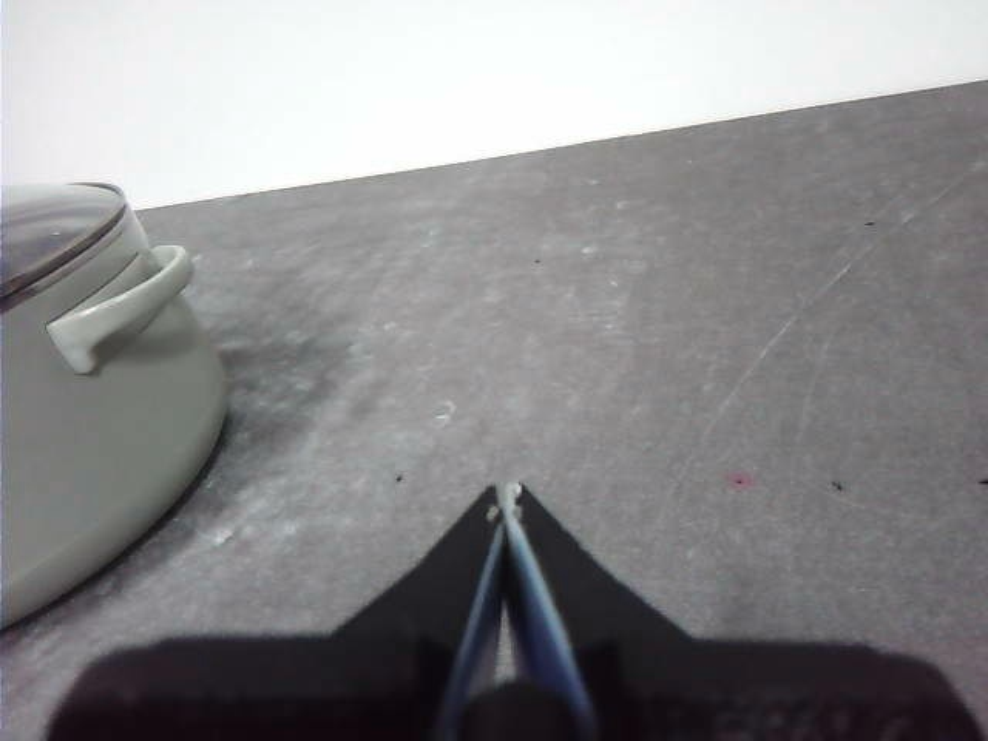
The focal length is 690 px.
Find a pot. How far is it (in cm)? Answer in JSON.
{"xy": [115, 385], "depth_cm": 30.1}
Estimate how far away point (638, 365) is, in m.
0.38
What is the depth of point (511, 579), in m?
0.11
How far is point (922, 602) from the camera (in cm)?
23.1
